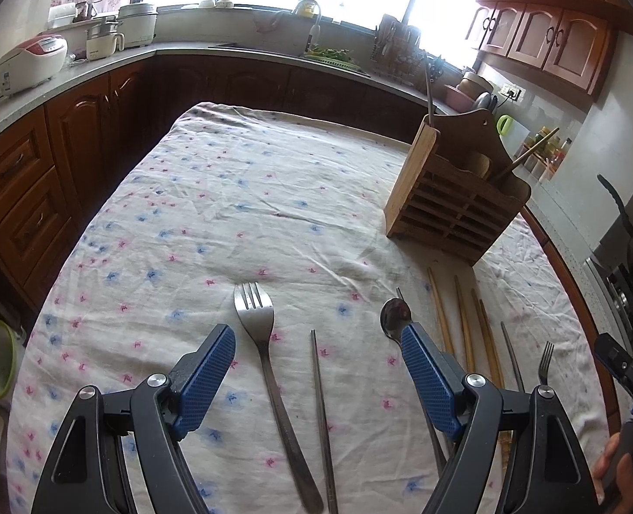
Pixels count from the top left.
what is the distance from camera to the wooden utensil holder at pixel (454, 197) minus the distance to the spoon at pixel (394, 316) roughly 4.4 centimetres
Given 9 centimetres, is the steel fork at pixel (267, 362) nearer the camera than that? nope
Can you estimate how far the wooden utensil holder at pixel (454, 197) is from the spoon at pixel (394, 316)? roughly 15.3 centimetres
Can you estimate how far the surface at (284, 107) is from the steel fork at pixel (267, 362)? roughly 125.2 centimetres
